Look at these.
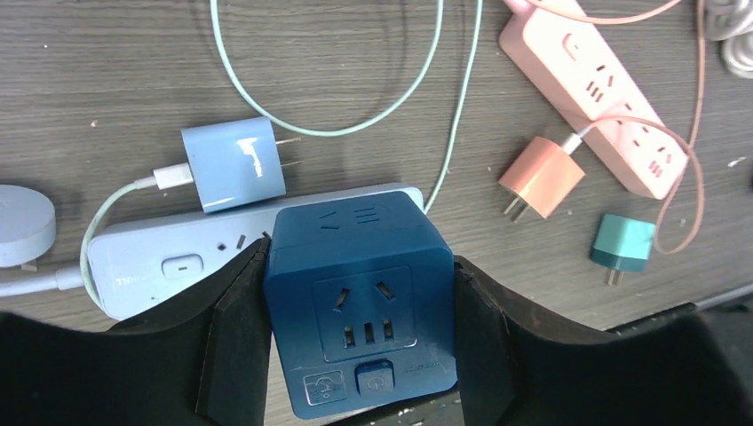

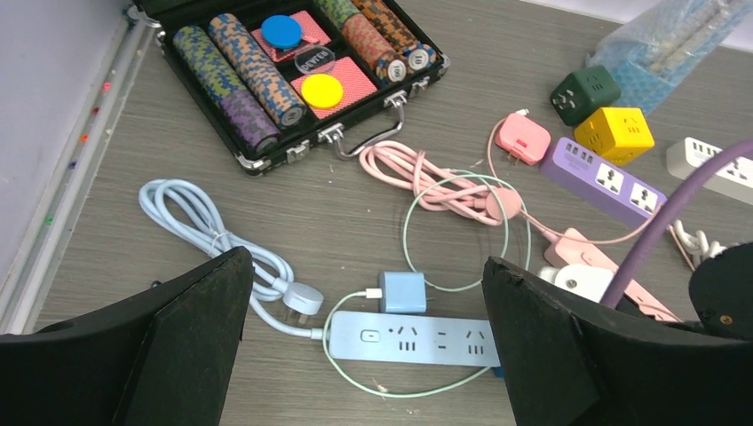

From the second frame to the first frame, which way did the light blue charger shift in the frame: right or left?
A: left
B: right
A
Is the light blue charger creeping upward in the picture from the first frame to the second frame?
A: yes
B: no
B
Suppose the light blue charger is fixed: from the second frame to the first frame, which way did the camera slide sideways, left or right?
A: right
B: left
A
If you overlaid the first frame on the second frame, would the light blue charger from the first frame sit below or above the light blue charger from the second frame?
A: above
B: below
A
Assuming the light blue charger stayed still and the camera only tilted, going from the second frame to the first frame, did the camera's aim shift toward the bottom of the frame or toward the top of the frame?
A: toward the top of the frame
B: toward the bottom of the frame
B
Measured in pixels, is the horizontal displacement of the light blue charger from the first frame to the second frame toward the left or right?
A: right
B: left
A
